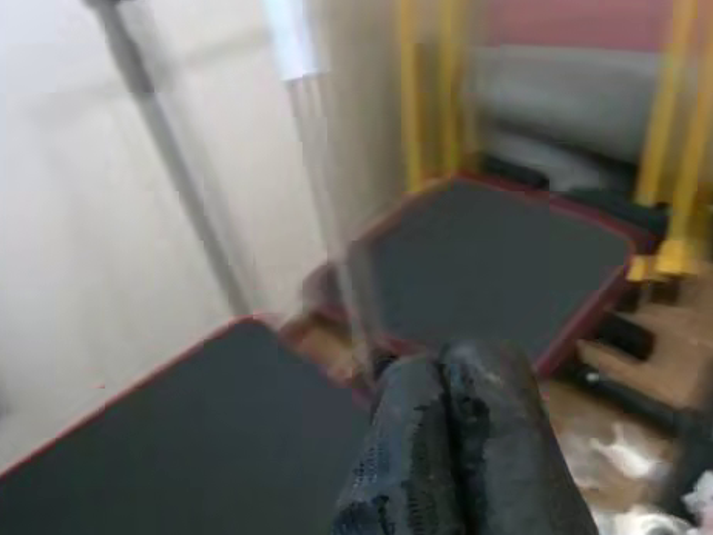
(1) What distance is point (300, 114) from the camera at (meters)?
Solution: 0.533 m
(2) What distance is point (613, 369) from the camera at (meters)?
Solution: 1.051 m
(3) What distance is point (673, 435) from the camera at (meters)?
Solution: 0.931 m
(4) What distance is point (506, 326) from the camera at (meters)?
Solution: 0.572 m
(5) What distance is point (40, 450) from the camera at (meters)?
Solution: 0.543 m
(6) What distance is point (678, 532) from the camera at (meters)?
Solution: 0.801 m
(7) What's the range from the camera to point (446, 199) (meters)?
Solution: 0.790 m
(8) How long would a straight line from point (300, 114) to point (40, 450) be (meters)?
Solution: 0.356 m
